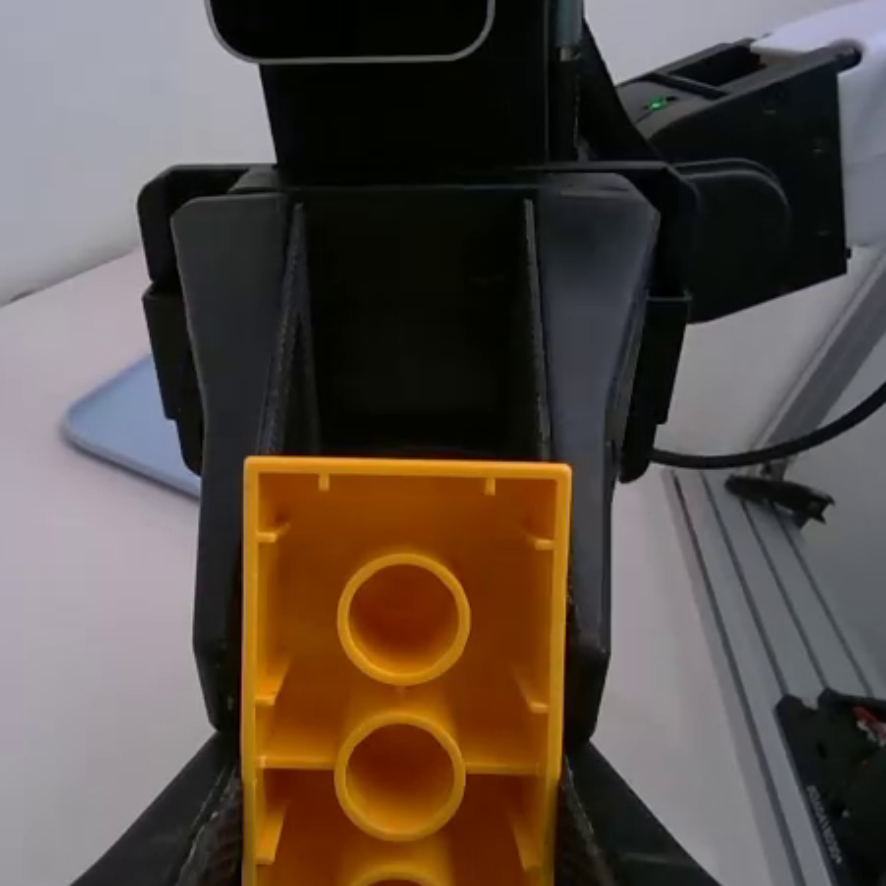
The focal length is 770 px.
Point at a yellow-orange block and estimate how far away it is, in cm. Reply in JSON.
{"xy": [405, 580], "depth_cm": 8.5}
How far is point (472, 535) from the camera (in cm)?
8.4
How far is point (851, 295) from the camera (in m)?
0.850
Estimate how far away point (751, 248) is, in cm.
19.6
